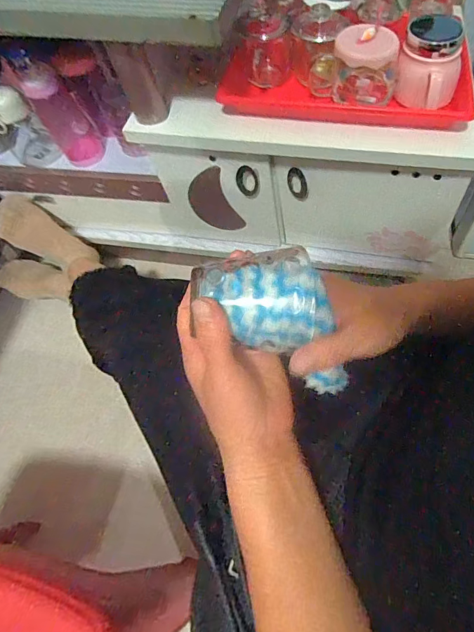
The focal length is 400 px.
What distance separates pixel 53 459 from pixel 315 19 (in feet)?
2.934

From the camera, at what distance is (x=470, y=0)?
625mm

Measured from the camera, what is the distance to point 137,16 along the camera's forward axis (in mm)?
418

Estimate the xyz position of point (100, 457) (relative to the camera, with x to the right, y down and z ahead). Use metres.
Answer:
(-0.249, 0.249, 0.913)

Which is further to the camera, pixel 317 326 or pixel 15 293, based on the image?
pixel 15 293

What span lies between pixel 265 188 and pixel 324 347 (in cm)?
48.4

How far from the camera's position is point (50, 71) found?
0.680 metres

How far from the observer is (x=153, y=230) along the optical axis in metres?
0.890

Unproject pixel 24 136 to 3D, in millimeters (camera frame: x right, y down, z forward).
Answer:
(-411, -369, 813)

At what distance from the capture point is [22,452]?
877 millimetres

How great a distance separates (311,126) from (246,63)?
139 millimetres

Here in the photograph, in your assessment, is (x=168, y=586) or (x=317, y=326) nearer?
(x=317, y=326)

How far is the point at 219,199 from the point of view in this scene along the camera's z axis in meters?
0.738

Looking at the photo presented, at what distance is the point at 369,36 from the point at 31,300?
0.858 m

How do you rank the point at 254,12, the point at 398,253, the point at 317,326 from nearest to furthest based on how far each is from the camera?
1. the point at 317,326
2. the point at 254,12
3. the point at 398,253

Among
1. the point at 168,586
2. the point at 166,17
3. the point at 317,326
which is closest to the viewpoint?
the point at 317,326

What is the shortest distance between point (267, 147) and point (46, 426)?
691 mm

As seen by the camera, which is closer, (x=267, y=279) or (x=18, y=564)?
(x=267, y=279)

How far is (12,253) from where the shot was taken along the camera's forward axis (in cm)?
91.7

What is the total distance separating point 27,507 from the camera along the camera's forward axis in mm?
858

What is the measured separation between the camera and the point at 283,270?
0.283 metres

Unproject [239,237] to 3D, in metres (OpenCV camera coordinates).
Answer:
(0.011, -0.182, 0.858)

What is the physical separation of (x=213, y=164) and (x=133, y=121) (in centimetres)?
13.6
